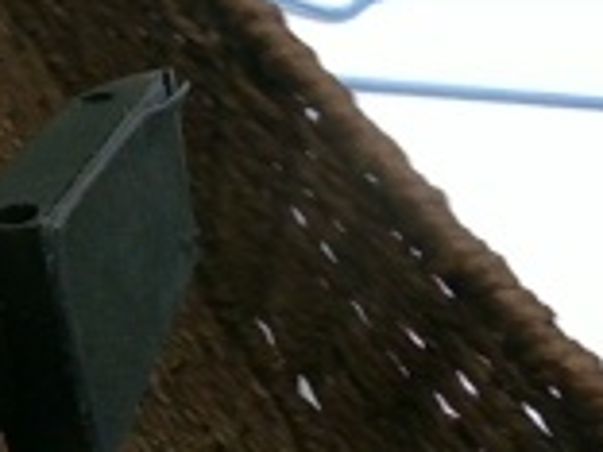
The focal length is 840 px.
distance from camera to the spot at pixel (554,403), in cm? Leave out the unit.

13.4

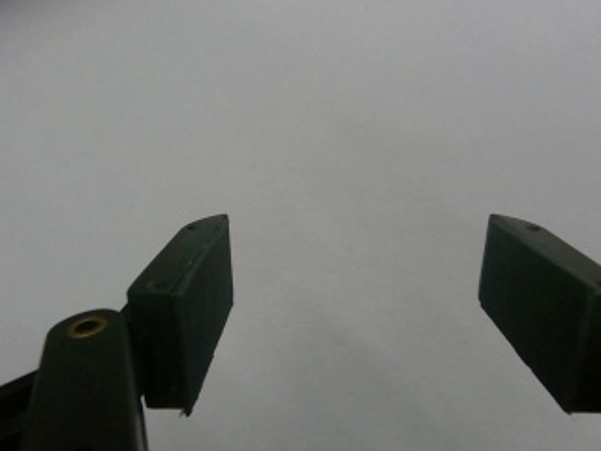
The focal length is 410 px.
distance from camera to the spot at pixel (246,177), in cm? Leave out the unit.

21.2

